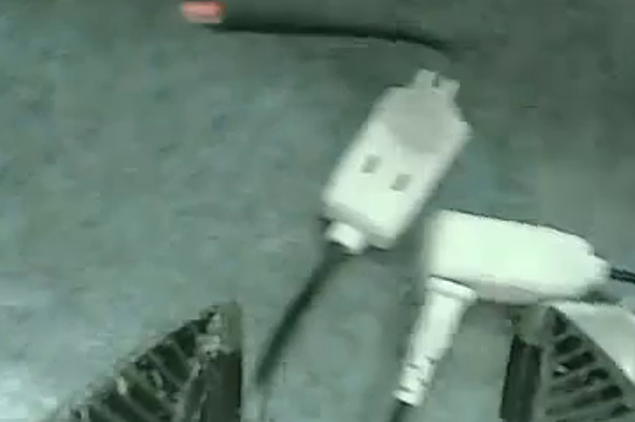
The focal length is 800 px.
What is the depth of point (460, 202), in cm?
27.7
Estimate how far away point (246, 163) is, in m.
0.279
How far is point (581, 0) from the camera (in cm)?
30.5
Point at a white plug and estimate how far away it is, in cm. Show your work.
Location: (414, 133)
Opposite edges: (342, 244), (449, 79)
Size in the image = sqrt((449 - 342)^2 + (244 - 79)^2) = 197 px
Actual size: about 6.3 cm
Distance from the camera = focal length * actual size / size in the image = 800 * 6.3 / 197 = 25.6 cm
